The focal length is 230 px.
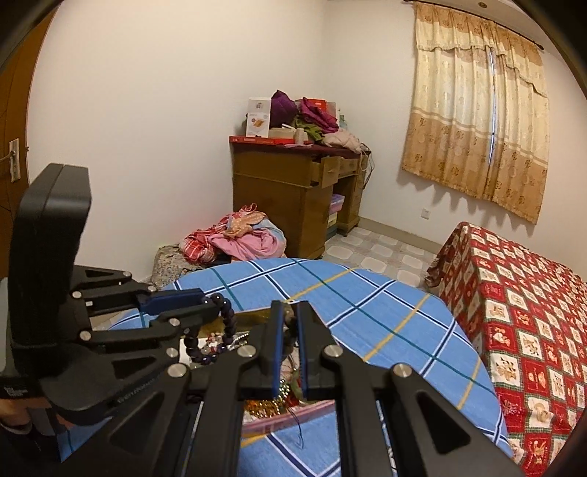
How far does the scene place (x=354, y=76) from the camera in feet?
5.29

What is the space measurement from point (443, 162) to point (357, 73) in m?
1.16

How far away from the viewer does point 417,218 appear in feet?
6.19

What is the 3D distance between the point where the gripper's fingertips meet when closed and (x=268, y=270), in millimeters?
298

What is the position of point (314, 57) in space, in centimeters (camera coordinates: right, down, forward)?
(26.0, -180.6, 151.8)

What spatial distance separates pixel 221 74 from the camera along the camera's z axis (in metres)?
0.97

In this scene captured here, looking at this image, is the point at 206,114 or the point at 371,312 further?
the point at 206,114

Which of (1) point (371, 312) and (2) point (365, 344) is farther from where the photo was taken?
(1) point (371, 312)

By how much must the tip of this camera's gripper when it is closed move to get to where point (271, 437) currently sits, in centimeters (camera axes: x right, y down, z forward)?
(-1.7, 15.8, 4.3)

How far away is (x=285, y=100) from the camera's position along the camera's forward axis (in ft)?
3.86

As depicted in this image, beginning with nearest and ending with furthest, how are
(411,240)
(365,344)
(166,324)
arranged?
(166,324) → (365,344) → (411,240)

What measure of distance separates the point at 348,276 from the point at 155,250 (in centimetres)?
109.4

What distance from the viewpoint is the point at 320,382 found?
0.07 meters

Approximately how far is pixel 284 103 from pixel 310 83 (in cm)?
81.7

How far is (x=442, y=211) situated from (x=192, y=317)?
2.21 m

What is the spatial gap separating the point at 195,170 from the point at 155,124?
0.38 m

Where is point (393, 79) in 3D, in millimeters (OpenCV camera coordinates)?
(982, -1562, 1437)

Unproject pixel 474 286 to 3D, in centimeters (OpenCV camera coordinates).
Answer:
(58.5, 11.2, 51.0)

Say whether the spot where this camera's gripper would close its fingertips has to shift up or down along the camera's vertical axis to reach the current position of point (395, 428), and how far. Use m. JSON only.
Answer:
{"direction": "down", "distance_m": 0.020}

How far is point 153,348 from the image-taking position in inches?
4.23

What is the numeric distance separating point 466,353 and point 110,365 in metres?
0.42

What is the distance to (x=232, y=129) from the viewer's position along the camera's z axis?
4.077 ft

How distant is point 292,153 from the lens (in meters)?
1.12

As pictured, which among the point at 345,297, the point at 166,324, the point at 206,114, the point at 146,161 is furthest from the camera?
the point at 206,114

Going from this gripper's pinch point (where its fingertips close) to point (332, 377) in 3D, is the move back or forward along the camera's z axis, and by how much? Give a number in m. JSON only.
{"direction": "back", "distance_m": 0.060}

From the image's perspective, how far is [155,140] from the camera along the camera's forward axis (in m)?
0.87

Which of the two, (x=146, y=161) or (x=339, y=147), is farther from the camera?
(x=339, y=147)
